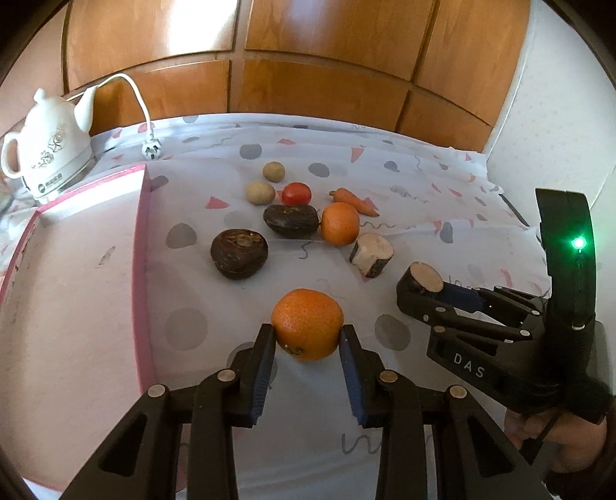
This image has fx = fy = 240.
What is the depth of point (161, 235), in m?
0.182
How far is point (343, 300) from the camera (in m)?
0.177
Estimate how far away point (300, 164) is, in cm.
31.2
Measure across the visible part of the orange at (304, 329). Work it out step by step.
Real span ≈ 3.8 cm
Endpoints: (297, 358), (314, 290)
Span in pixels = √((314 − 297)² + (358 − 290)²) = 70 px
